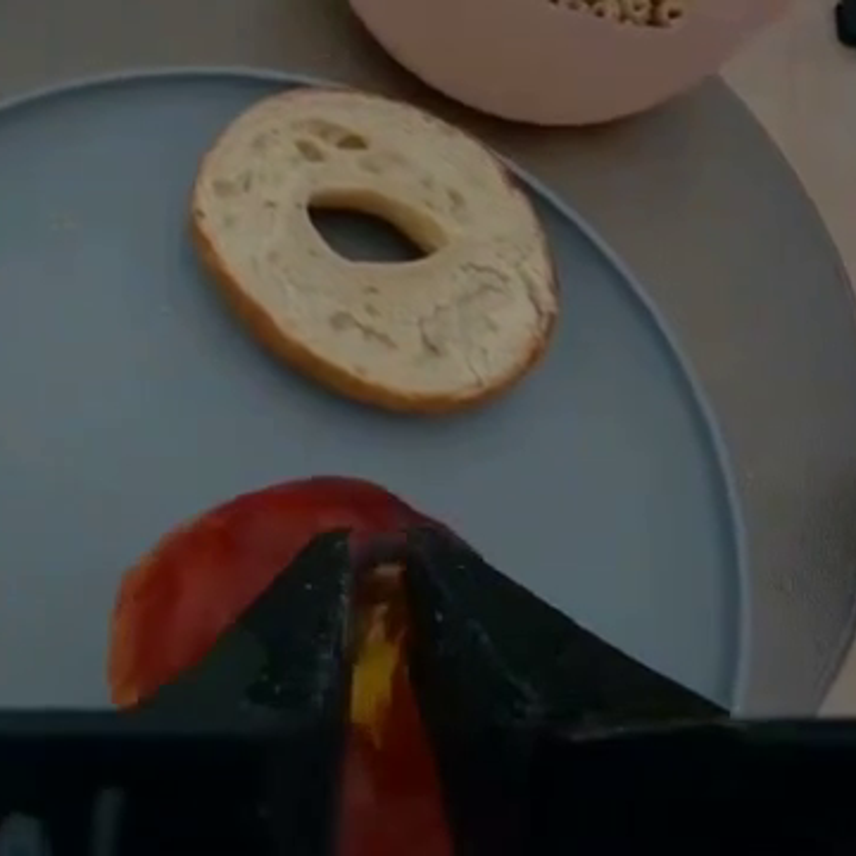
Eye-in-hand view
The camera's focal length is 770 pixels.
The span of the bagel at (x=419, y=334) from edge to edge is 112 millimeters.
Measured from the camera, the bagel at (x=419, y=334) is 215 millimeters away.
